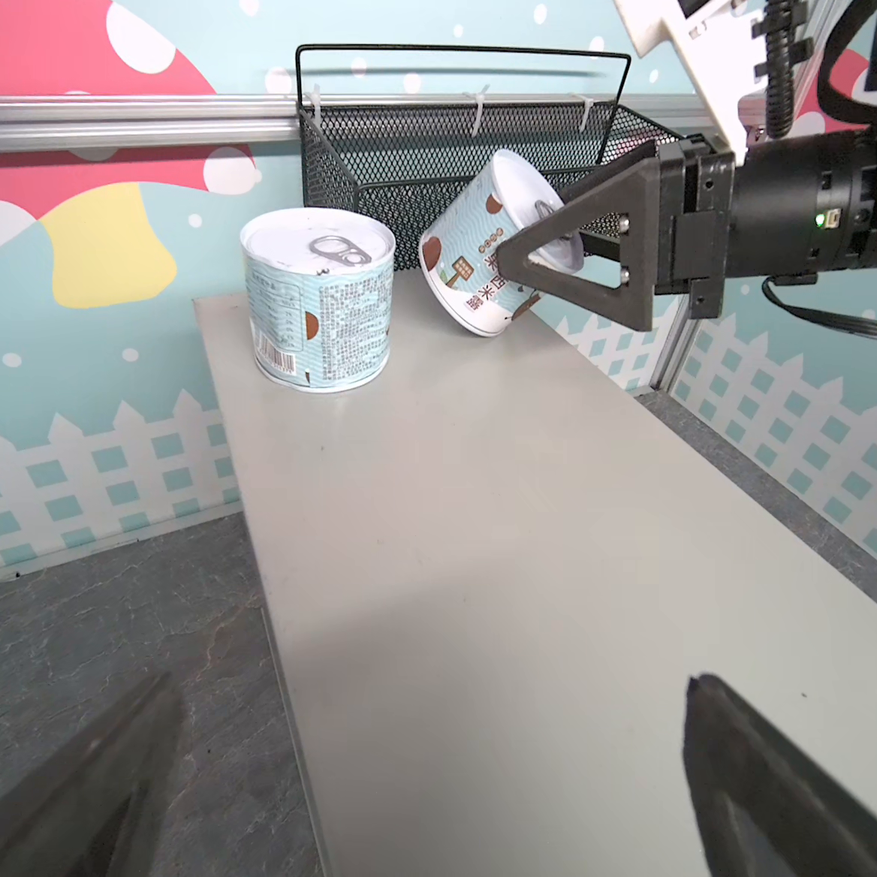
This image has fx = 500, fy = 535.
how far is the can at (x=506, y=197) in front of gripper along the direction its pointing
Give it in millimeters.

It's 212 millimeters.

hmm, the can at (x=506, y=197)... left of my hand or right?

Right, that's it.

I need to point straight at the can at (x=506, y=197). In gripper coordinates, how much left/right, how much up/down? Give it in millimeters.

Go 43 millimeters to the right and 67 millimeters up.

